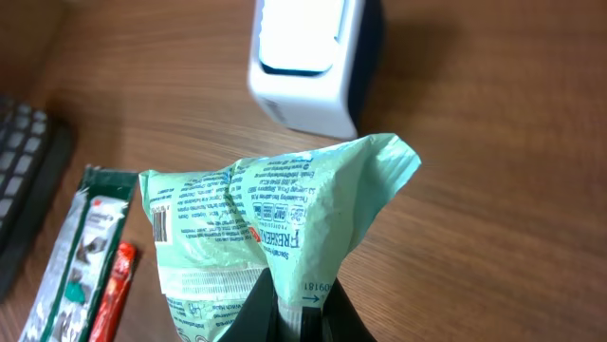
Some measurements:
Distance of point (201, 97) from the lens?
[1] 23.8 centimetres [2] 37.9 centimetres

2

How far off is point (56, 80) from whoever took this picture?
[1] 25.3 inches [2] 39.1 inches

1

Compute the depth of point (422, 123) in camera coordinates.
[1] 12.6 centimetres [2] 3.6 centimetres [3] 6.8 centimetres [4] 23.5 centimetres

4

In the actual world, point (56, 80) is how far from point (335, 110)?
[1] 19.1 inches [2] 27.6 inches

2

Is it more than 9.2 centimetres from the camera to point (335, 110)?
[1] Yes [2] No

1

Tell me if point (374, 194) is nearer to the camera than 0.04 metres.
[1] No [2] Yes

1

